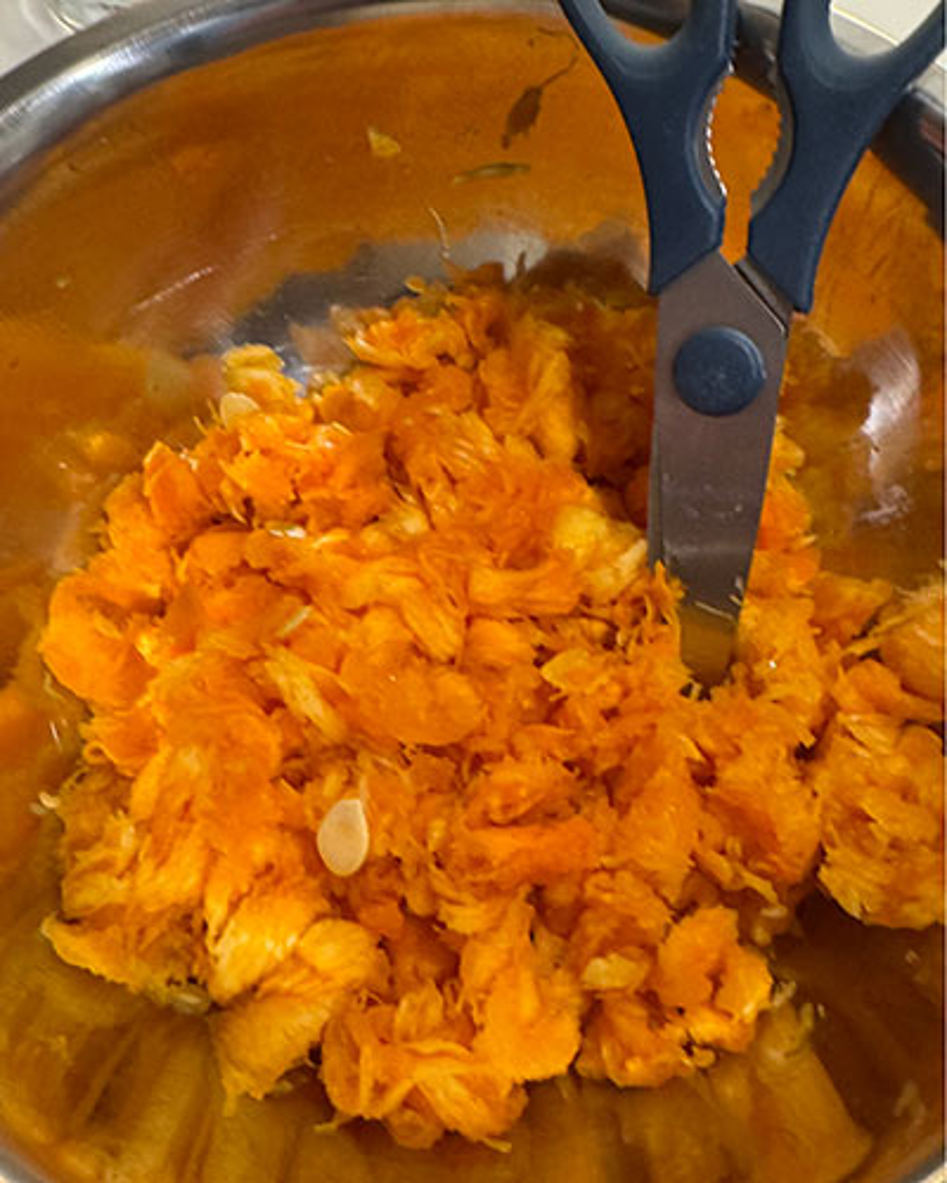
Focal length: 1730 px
* **width of the metal scissor blade at column 711, row 462 in scene:** 2 cm
* **the scissor pivot screw camera distance:** 30 cm
